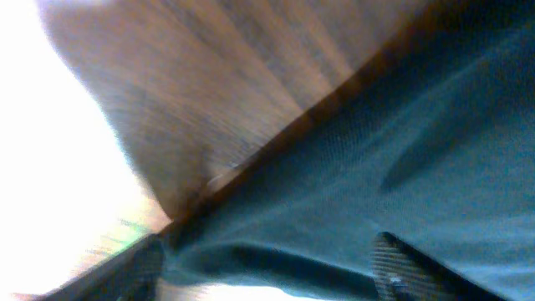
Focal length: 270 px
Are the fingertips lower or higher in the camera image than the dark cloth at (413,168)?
lower
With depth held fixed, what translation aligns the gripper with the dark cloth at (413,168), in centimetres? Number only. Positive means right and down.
[5.2, -2.4]
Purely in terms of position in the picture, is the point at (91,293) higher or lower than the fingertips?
lower
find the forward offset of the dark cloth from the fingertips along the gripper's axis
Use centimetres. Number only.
1.3
